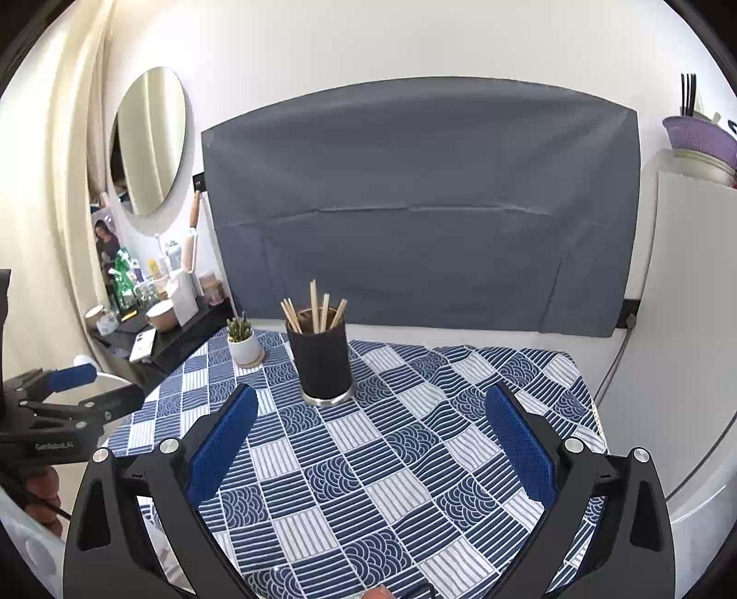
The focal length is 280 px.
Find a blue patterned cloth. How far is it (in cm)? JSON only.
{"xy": [395, 485], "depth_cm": 35.3}
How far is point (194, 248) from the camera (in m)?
0.685
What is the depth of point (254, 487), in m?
0.348
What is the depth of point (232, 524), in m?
0.283
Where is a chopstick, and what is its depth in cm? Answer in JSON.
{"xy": [326, 298], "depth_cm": 53.4}
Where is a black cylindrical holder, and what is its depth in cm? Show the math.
Location: (321, 354)
Opposite edges: (294, 361), (347, 353)
Size in pixels = √((347 − 294)² + (361 − 353)²) = 54 px
True size ≈ 9.9 cm
Distance from the camera = focal length × true size / size in pixels = 280 × 9.9 / 54 = 51.3 cm
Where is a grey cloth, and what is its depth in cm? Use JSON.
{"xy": [449, 202], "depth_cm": 55.5}
